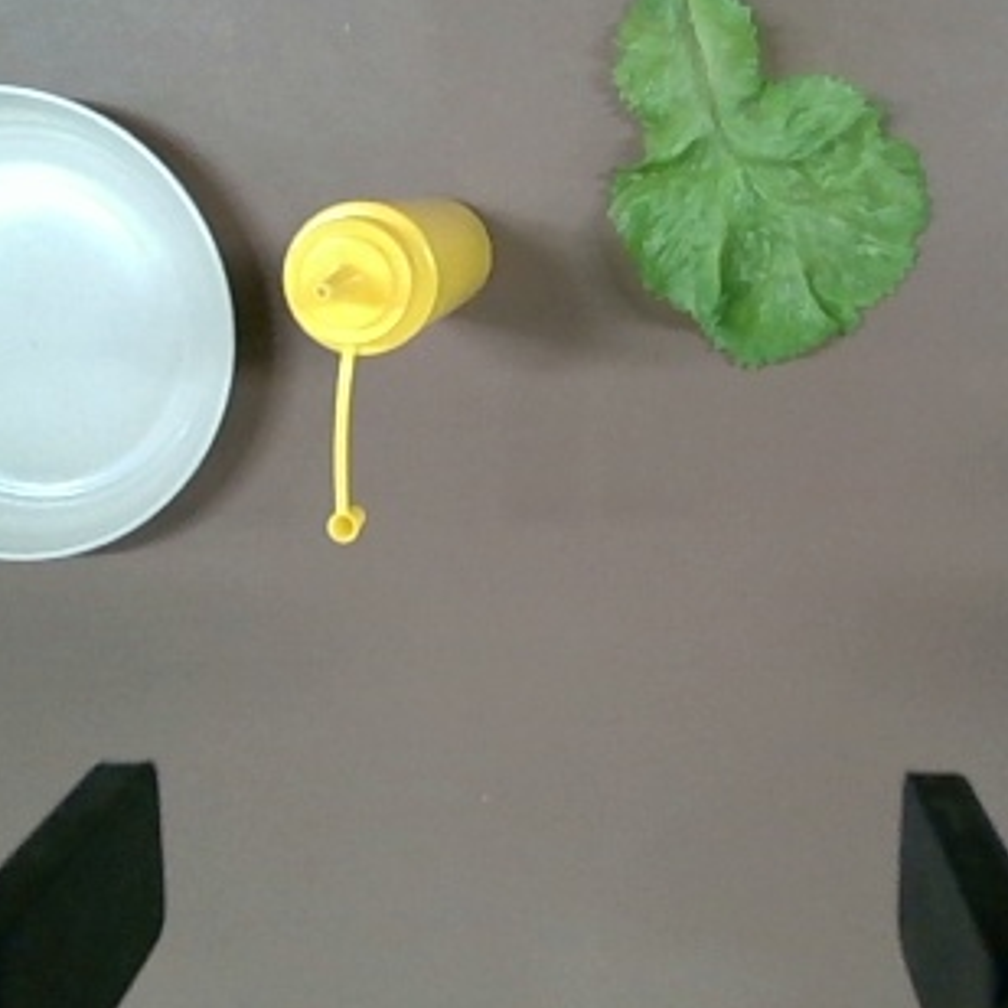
From the middle of the image, which direction, left or right, should a sideways sweep go so that it meets the leaf near [771, 207] on its way to the border? Answer in JSON.
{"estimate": "right"}

If I tell someone standing where the camera is to look left of the yellow bottle near [373, 269] to find the leaf near [771, 207], is that correct advice? Answer in JSON.
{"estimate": "no"}

